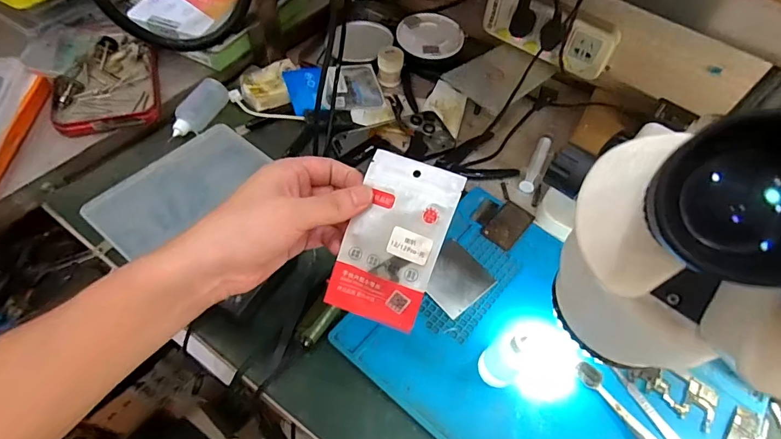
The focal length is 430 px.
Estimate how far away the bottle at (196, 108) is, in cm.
51.4
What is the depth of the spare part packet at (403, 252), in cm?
31.1
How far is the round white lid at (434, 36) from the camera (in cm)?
62.2
